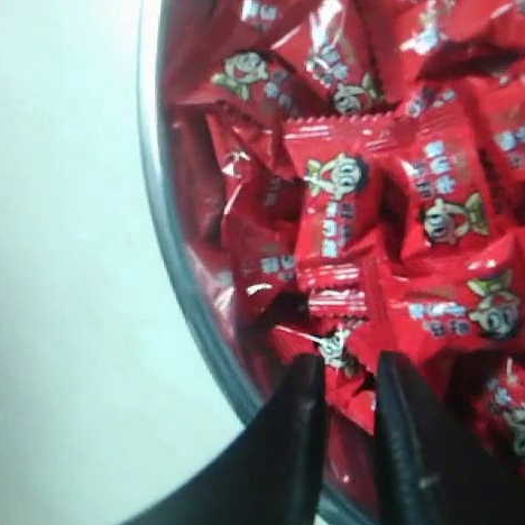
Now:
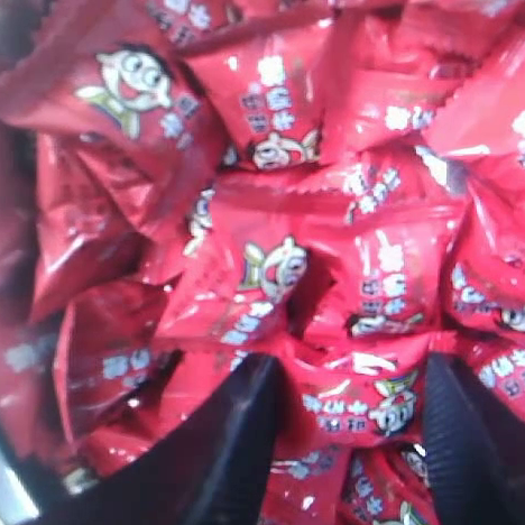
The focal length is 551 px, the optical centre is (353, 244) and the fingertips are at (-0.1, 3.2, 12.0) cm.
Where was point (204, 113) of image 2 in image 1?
[295, 82]
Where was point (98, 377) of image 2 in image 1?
[258, 270]
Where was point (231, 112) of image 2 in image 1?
[307, 75]
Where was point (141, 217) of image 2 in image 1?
[272, 162]
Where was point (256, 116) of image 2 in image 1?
[321, 72]
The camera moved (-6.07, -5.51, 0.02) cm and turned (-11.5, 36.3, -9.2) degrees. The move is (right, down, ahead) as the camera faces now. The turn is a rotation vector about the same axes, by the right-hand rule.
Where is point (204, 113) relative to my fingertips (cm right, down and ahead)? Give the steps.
In image 1: (295, 82)
Lens distortion: small
Corrected for the turn = (295, 82) rotated by (11.5, -36.3, 9.2) degrees = (-124, -181)
Disparity in x = -124 − 204 = -328 px
Pixels from centre = -124 − 353 = -477 px
Depth = (focal length × move right − pixels from centre × move ahead) ÷ disparity = (551 × (-6.07) − (-477) × 0.02) ÷ (-328) = (-3344.57 − (-9.54)) ÷ (-328) = -3335.03 ÷ (-328) = 10.2 cm
Right of the camera = (x − centre x) × depth ÷ focal length = (204 − 353) × 10.2 ÷ 551 = -2.8 cm
Down from the camera = (y − centre y) × depth ÷ focal length = (113 − 244) × 10.2 ÷ 551 = -2.4 cm
From the fingertips = (right, down, depth) − fingertips = (-2.8, -2.4, 10.2) − (-0.1, 3.2, 12.0) = (-2.7, -5.6, -1.8) cm
Would the fingertips close on that exact spot? no
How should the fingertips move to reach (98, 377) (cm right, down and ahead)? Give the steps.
In image 1: (258, 270)
Lens distortion: small
Corrected for the turn = (258, 270) rotated by (11.5, -36.3, 9.2) degrees = (-219, 81)
Disparity in x = -219 − 98 = -317 px
Pixels from centre = -219 − 353 = -572 px
Depth = (focal length × move right − pixels from centre × move ahead) ÷ disparity = (551 × (-6.07) − (-572) × 0.02) ÷ (-317) = (-3344.57 − (-11.44)) ÷ (-317) = -3333.13 ÷ (-317) = 10.5 cm
Right of the camera = (x − centre x) × depth ÷ focal length = (98 − 353) × 10.5 ÷ 551 = -4.9 cm
Down from the camera = (y − centre y) × depth ÷ focal length = (377 − 244) × 10.5 ÷ 551 = 2.5 cm
From the fingertips = (right, down, depth) − fingertips = (-4.9, 2.5, 10.5) − (-0.1, 3.2, 12.0) = (-4.8, -0.7, -1.5) cm
Would the fingertips close on that exact spot? maybe
